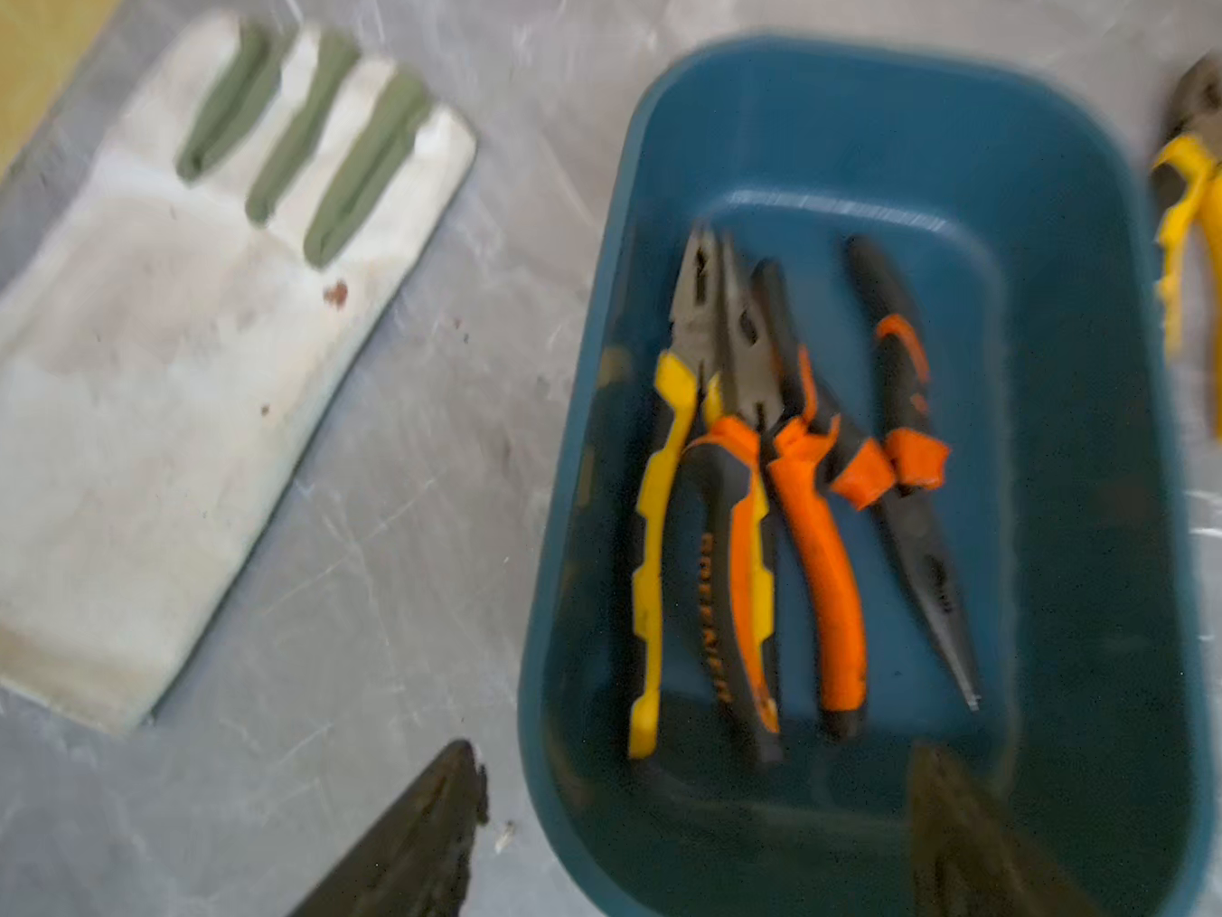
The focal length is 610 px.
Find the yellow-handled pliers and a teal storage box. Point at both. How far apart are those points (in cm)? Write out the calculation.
Yellow-handled pliers: at (1202, 173), depth ≈ 25.6 cm
Teal storage box: at (799, 143), depth ≈ 23.0 cm
Difference in the image plane ≈ 17.6 cm
Depth difference = 25.6 - 23.0 = 2.6 cm
Total distance = sqrt(difference in the image plane^2 + depth difference^2) = sqrt(17.6^2 + 2.6^2) = 17.8 cm
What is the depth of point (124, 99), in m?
0.268
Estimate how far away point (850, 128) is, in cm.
22.3
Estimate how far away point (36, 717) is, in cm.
19.4
